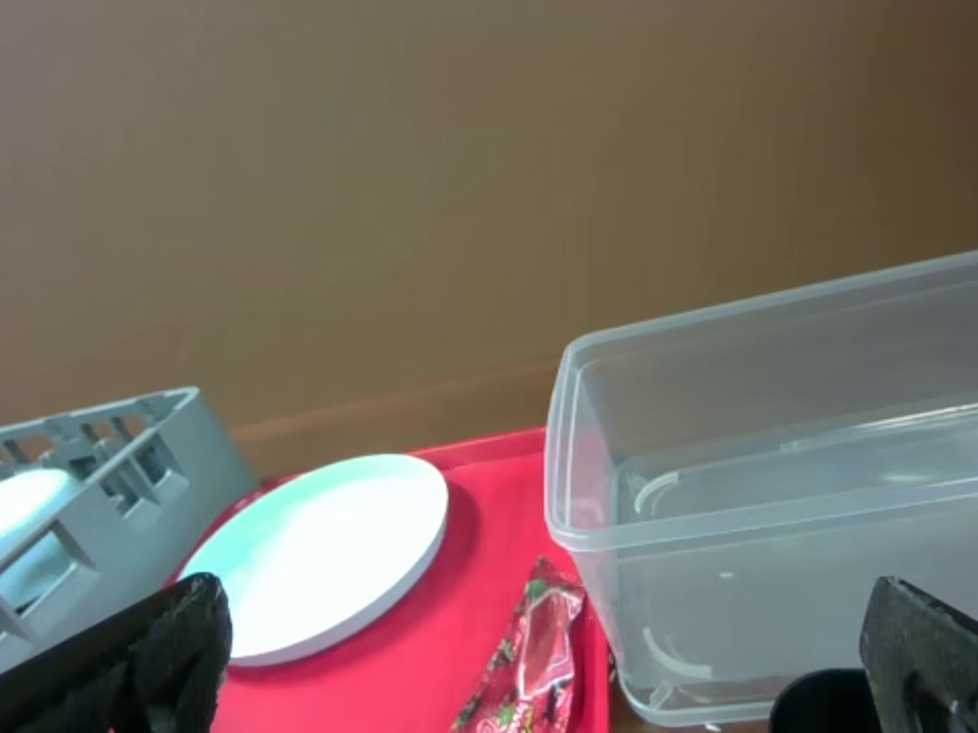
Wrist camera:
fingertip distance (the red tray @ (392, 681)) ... 27.9 cm
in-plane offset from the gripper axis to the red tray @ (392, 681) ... left 7.9 cm and down 21.2 cm
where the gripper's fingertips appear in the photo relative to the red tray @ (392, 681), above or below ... above
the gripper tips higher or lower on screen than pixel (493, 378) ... lower
